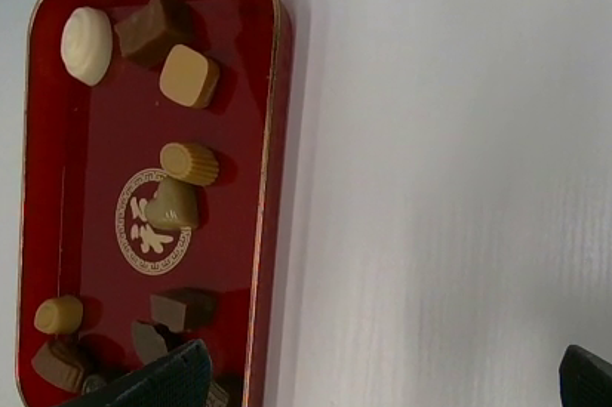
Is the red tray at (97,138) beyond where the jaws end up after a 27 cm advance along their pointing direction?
No
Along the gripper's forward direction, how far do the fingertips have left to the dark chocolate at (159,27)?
The dark chocolate at (159,27) lies ahead of the gripper tips, along the gripper axis, by 18.4 cm.
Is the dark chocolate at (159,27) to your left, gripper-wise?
Yes
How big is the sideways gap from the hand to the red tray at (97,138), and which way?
Seen from the wrist camera, the red tray at (97,138) is offset from the fingertips by 16.0 cm to the left.
